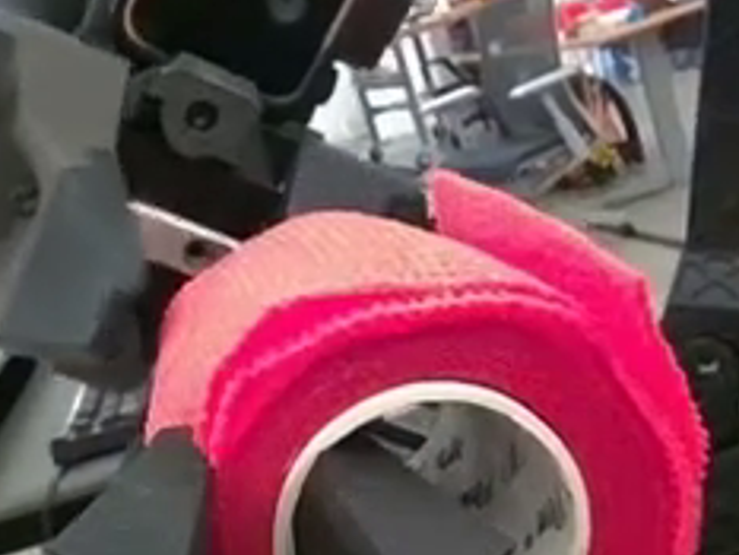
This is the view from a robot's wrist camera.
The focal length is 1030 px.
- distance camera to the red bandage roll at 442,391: 101 mm.
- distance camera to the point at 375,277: 106 mm.
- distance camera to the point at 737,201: 637 mm.
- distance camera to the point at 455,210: 132 mm.
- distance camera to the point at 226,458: 96 mm.
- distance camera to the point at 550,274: 115 mm.
